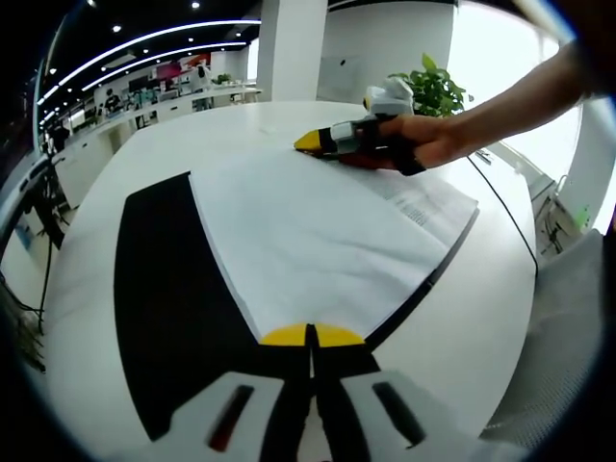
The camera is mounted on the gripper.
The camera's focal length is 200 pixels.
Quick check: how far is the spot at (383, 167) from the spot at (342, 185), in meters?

Looks like 0.080 meters.

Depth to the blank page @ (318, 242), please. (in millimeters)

The camera is 175 millimeters from the blank page @ (318, 242).

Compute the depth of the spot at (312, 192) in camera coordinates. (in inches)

About 9.1 inches.

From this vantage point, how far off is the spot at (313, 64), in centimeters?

Maybe 216.9 centimeters.

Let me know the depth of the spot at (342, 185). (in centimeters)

Depth: 24.7 centimeters.

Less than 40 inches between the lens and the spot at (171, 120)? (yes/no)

Yes

